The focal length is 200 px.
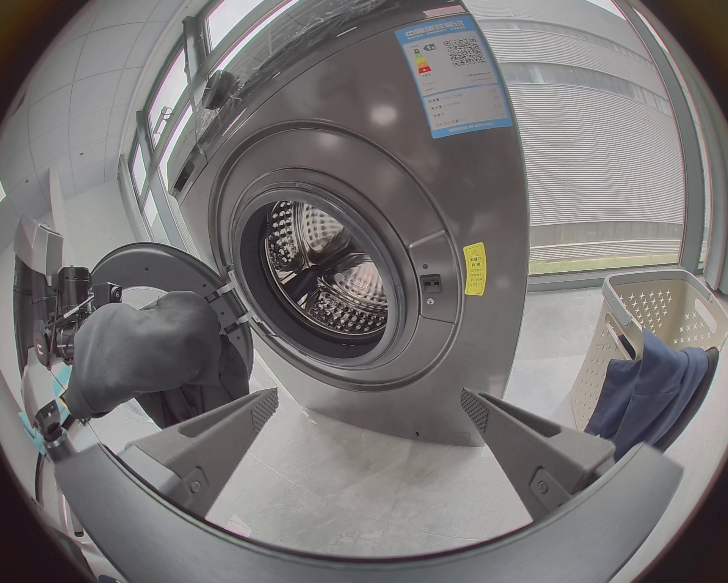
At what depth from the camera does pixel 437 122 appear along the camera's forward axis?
0.404 feet

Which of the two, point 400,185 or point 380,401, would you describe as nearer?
point 400,185

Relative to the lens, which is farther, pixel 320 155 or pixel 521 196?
pixel 320 155

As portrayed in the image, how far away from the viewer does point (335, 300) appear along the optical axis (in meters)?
0.643

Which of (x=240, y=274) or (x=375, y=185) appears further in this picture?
(x=240, y=274)

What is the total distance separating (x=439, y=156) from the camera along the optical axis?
138 millimetres

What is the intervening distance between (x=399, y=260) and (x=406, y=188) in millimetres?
77

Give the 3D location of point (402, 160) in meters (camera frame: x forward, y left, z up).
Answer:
(0.152, -0.034, 0.115)

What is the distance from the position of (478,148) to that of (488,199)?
4.3 cm

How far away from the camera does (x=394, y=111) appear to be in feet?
0.424

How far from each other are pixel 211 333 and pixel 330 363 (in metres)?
0.247

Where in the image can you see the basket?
[660,304]

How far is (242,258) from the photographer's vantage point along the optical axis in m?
0.324

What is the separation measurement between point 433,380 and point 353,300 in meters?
0.395

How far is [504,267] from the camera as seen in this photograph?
0.162 m

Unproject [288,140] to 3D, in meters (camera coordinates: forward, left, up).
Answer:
(0.179, 0.086, 0.169)

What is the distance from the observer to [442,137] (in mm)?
129

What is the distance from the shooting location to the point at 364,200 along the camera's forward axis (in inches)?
7.61
